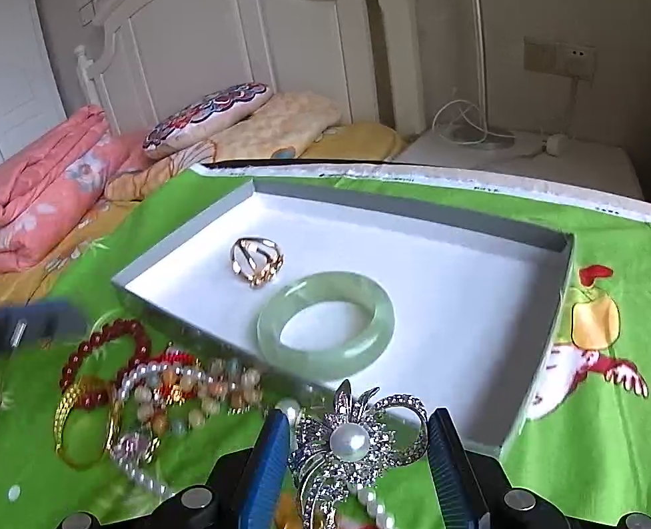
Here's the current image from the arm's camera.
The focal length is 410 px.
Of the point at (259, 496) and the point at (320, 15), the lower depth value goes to the point at (259, 496).
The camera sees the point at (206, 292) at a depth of thirty centimetres.
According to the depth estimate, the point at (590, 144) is eighty centimetres from the camera.
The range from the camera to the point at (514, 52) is eighty-one centimetres.
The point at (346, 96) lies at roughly one hundred eight centimetres from the camera.
